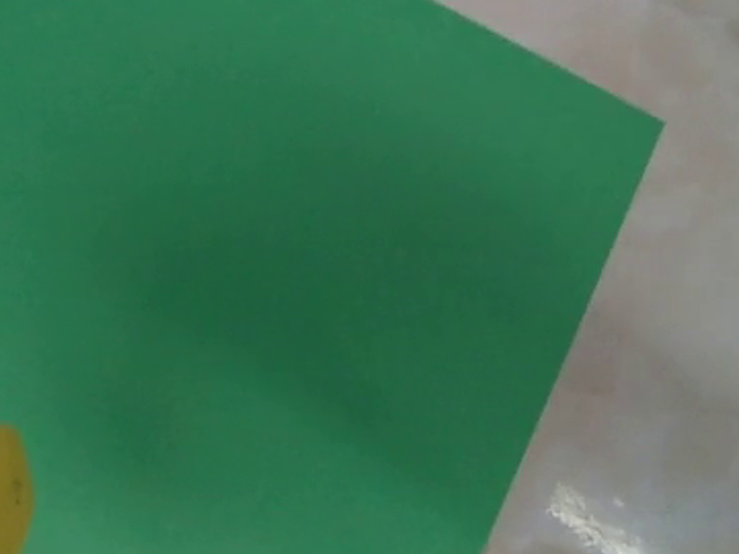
How far left or right should I steer the arm to line up with the green paper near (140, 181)? Answer: left 5 centimetres
What is the depth gap between the gripper fingertips and the green paper, along the approach direction only? Answer: ~6 centimetres
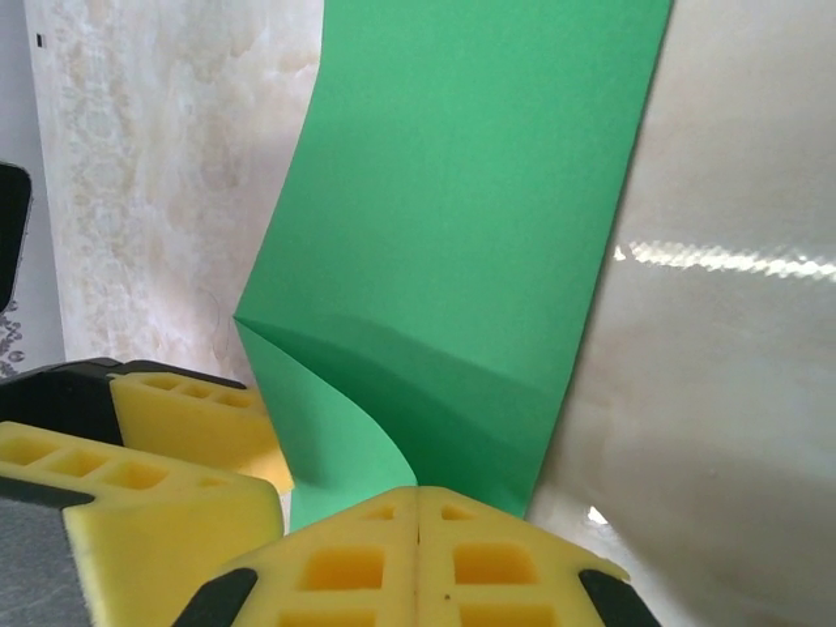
What is the depth gap between the gripper fingertips and the green paper sheet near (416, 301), along the approach direction only? Answer: ~4 centimetres
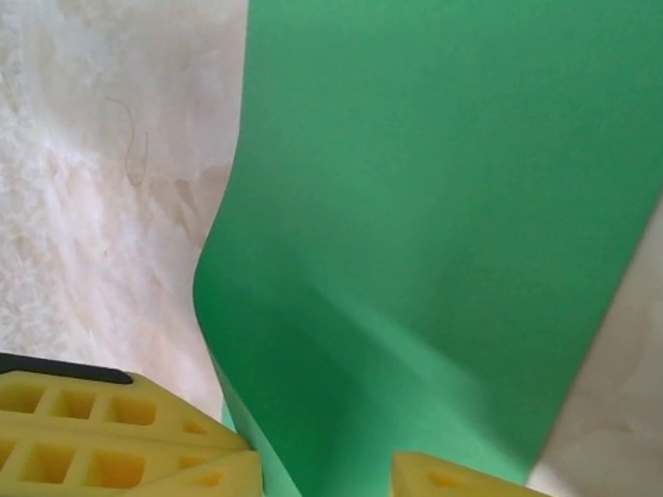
What is the depth gap between the gripper fingertips and the green paper sheet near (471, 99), along the approach direction only? Answer: ~2 centimetres
